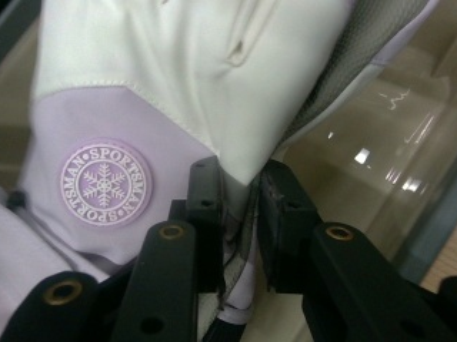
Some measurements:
| the round snowflake badge width across | 1.1 inches |
| the round snowflake badge z distance from camera | 3.6 inches |
